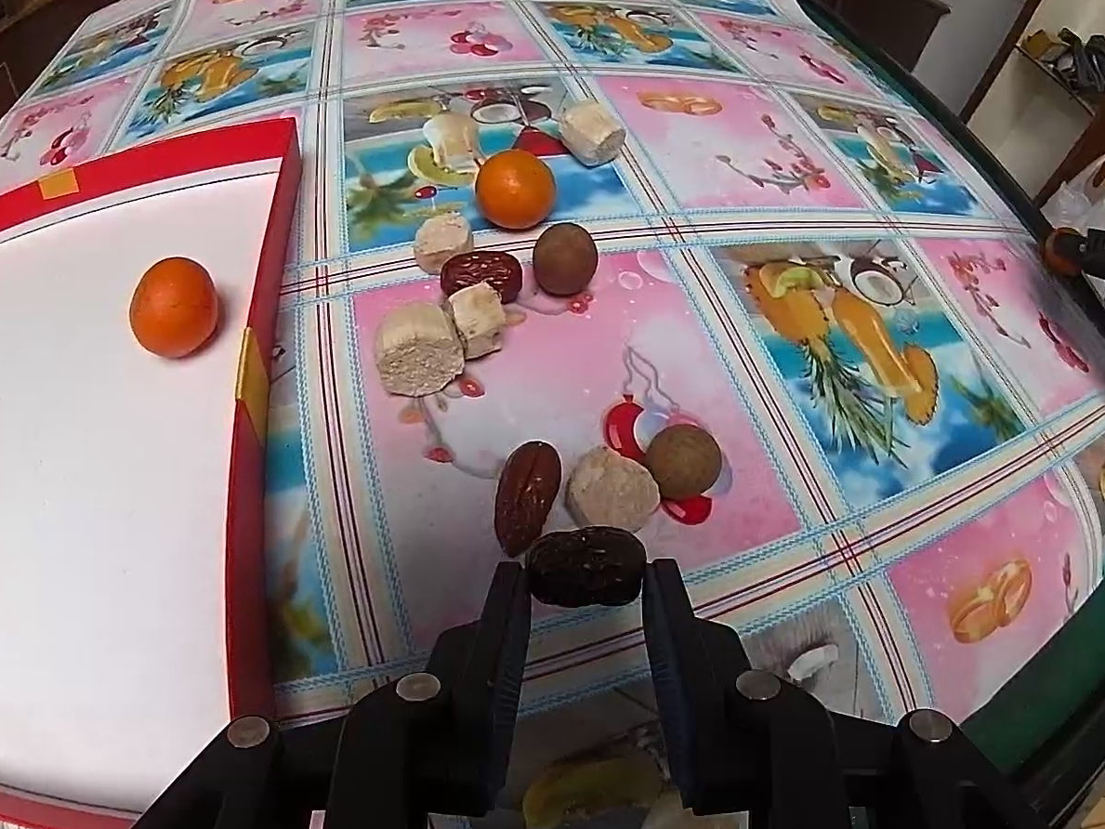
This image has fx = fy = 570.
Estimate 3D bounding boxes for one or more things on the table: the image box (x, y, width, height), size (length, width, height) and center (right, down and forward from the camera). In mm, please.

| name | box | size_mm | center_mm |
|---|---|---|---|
| brown round nut | [644, 425, 79, 75] | [20, 19, 16] | [37, 16, 165] |
| brown round nut | [533, 222, 66, 74] | [20, 20, 20] | [3, -52, 197] |

